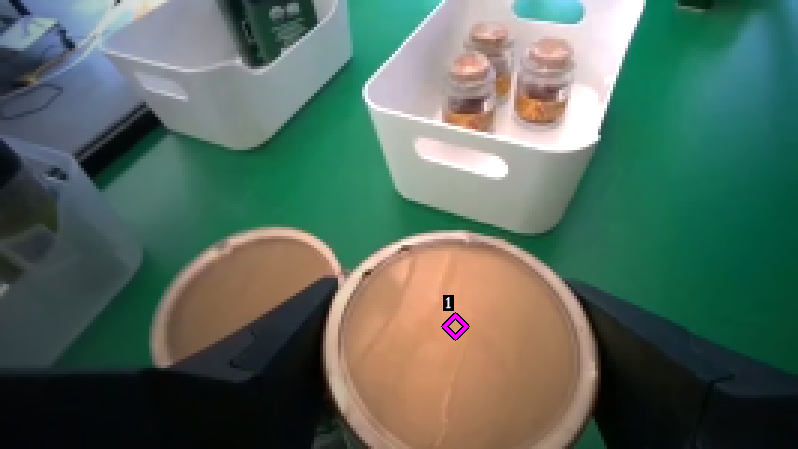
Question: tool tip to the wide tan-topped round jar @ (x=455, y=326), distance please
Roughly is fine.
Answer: 2 centimetres

